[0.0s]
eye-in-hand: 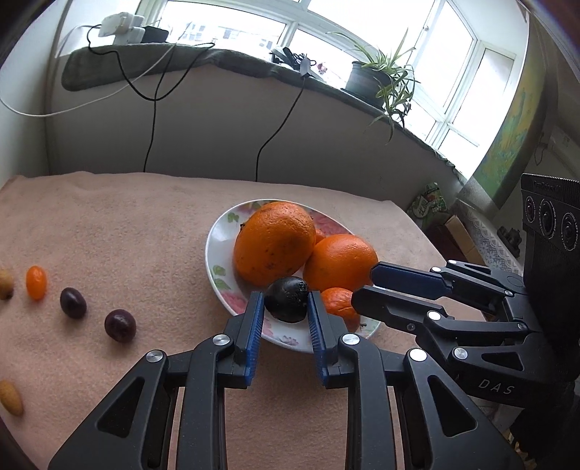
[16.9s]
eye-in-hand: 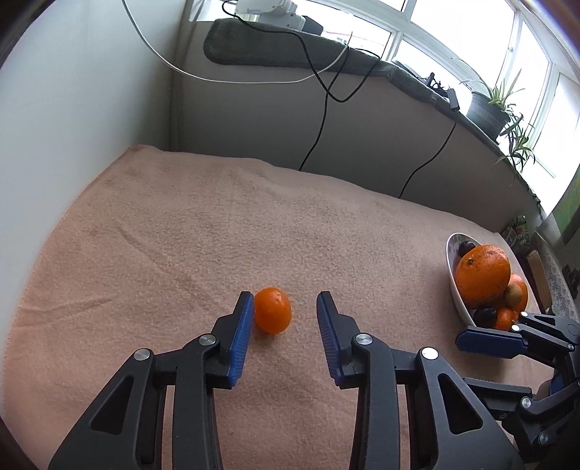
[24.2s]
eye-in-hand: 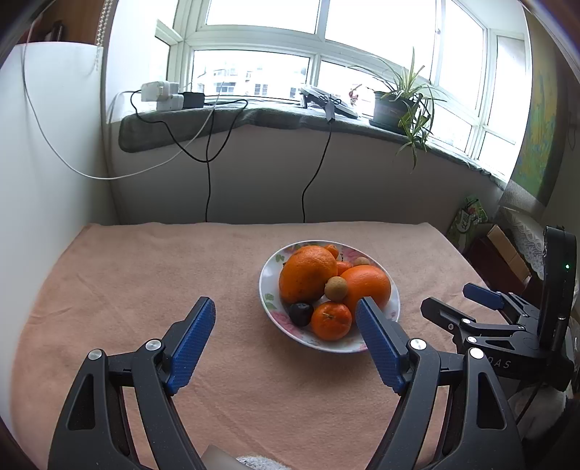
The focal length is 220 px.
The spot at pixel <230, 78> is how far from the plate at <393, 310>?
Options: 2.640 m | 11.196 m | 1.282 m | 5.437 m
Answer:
1.282 m
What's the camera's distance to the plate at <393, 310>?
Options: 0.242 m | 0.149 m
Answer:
0.242 m
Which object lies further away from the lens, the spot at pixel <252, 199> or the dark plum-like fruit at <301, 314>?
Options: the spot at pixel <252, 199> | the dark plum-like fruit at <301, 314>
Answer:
the spot at pixel <252, 199>
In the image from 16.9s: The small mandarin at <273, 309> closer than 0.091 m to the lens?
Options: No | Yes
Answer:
No
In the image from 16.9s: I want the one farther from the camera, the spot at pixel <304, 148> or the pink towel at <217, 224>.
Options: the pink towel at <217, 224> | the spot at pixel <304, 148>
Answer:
the spot at pixel <304, 148>
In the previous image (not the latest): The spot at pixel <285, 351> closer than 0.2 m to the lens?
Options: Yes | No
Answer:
Yes
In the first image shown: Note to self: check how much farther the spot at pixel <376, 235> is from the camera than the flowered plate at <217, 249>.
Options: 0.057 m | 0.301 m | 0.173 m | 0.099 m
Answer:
0.173 m
